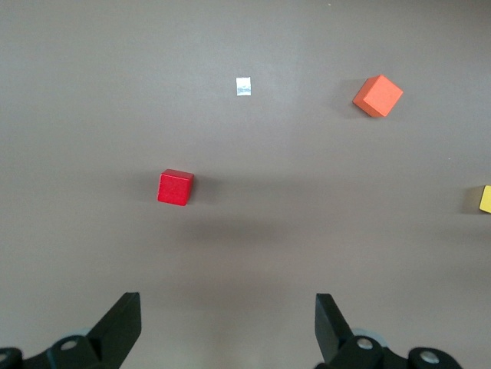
lateral correction for the red block near <176, 184> (inches) ... 4.3 to the left
fingertip advance needed to reach the orange-red cube near <379, 94> (inches) ... 13.3
the orange-red cube near <379, 94> lateral side vs the fingertips ... right
end effector to the red block near <176, 184> axial (inches) ... 13.3
the red block near <176, 184> vertical misalignment, end effector frame (inches) ... 1.5 up
